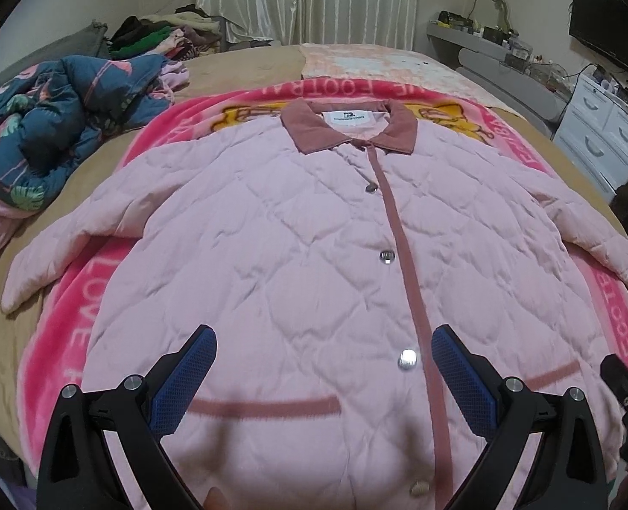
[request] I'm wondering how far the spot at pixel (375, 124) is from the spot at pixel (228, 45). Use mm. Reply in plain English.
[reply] Straight-line distance, the spot at pixel (228, 45) to the spot at pixel (375, 124): 2315 mm.
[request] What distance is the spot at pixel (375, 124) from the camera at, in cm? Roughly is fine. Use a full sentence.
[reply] In this image, the depth of the spot at pixel (375, 124) is roughly 40 cm.
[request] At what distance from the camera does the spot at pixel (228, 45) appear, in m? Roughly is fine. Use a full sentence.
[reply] The spot at pixel (228, 45) is at a depth of 1.73 m.
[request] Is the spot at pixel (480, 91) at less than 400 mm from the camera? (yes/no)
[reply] No.
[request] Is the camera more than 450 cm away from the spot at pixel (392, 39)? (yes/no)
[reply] No.
